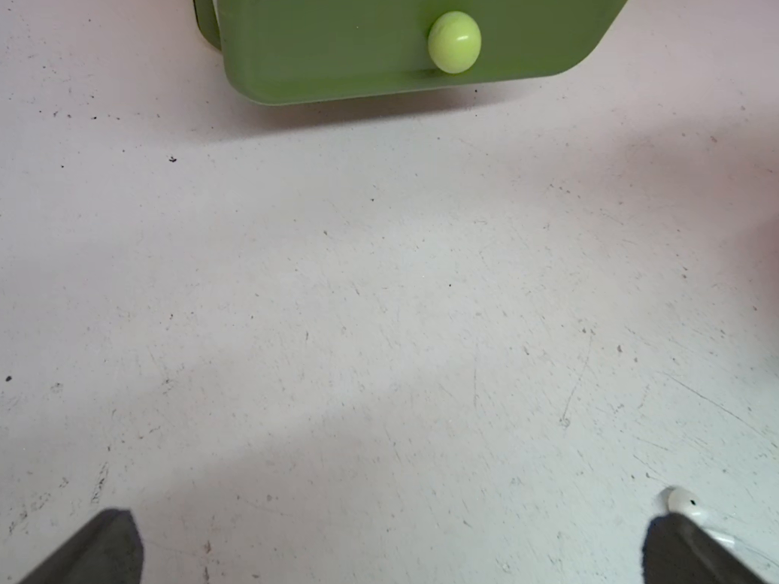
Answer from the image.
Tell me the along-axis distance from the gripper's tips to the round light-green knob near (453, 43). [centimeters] 17cm
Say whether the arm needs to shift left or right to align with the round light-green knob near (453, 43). Right
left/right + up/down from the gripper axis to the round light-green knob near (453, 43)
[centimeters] 2cm to the right, then 7cm up
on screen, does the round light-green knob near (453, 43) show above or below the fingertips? Above
